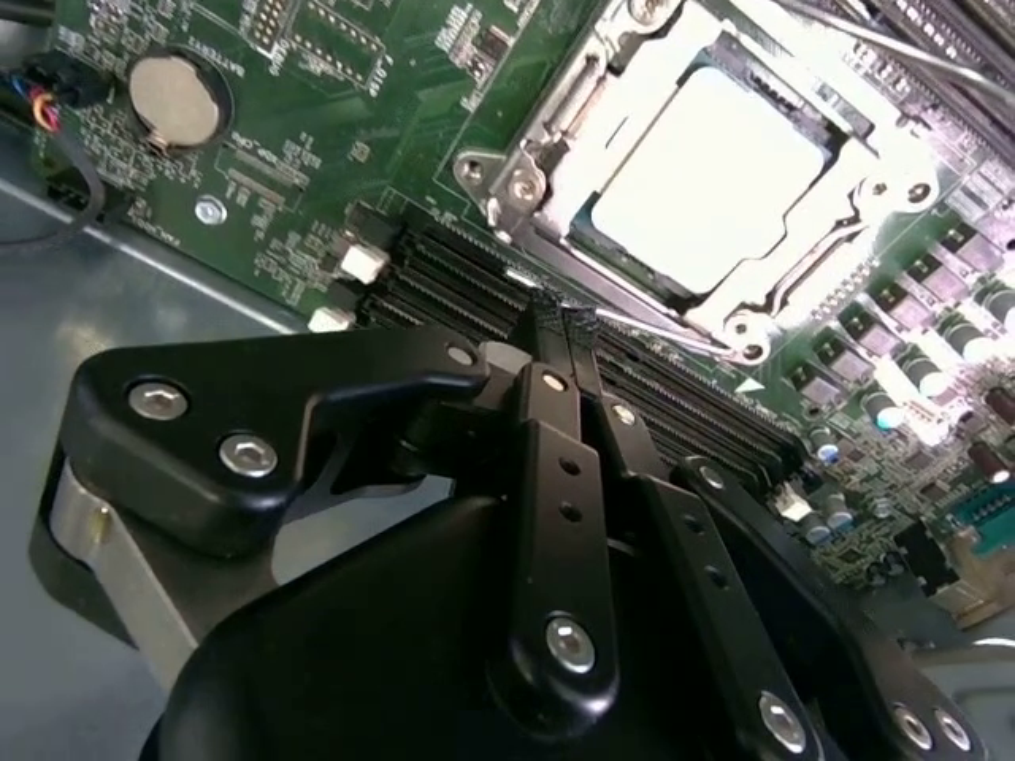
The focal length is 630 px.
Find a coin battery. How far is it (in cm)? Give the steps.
Location: (172, 95)
Endpoints: (136, 119), (221, 76)
Size in the image = √((221 − 136)² + (119 − 76)²) = 95 px
Real size ≈ 2.3 cm
Depth = focal length × real size / size in the image = 630 × 2.3 / 95 = 15.3 cm
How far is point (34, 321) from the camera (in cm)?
15.2
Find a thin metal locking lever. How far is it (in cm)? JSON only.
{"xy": [674, 328], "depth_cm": 17.5}
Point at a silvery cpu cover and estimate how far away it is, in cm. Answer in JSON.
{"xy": [698, 183], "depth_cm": 14.6}
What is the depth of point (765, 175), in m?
0.144
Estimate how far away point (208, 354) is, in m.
0.083
